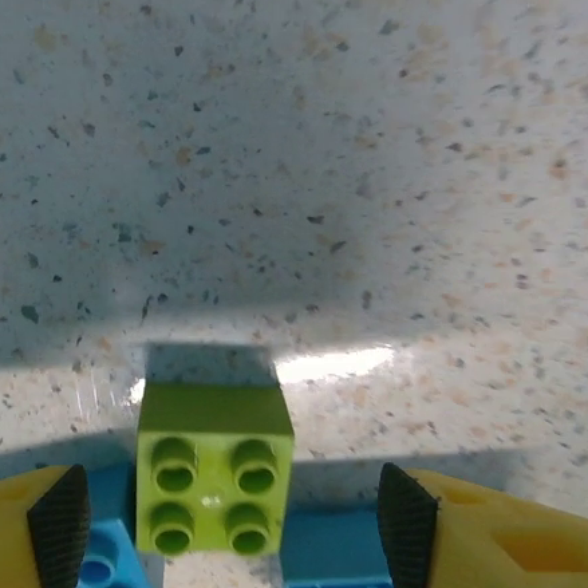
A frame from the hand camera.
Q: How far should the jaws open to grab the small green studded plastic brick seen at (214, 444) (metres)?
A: Just about 0.031 metres.
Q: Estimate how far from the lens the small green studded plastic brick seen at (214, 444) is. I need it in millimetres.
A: That's 103 millimetres.
